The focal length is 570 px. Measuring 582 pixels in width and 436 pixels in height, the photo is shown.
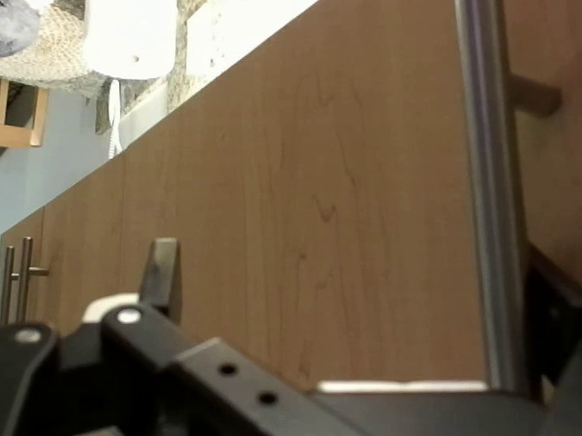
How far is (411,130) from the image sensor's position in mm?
233

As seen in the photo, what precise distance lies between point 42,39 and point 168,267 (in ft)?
4.10

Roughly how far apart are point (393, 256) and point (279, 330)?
8.0cm

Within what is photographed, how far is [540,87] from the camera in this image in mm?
192

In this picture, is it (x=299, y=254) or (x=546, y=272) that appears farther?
(x=299, y=254)

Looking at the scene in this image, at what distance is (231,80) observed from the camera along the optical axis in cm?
35.1

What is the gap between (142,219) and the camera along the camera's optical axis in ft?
1.42

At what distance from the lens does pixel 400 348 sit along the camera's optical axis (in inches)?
8.84

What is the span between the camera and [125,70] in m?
0.99

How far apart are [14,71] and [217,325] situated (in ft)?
4.13

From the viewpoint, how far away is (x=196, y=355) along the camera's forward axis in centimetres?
9.4

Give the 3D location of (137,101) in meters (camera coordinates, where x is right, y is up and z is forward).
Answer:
(-0.361, 0.274, 1.306)

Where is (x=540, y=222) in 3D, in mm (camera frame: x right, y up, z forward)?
(78, -1, 189)

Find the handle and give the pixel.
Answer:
[492, 159]

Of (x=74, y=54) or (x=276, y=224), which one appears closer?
(x=276, y=224)

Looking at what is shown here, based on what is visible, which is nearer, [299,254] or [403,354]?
[403,354]

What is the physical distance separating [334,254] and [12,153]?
261.2 cm

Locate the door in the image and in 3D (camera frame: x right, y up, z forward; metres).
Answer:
[323,222], at (0.015, -0.002, 0.268)

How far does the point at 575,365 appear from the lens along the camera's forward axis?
0.325 ft
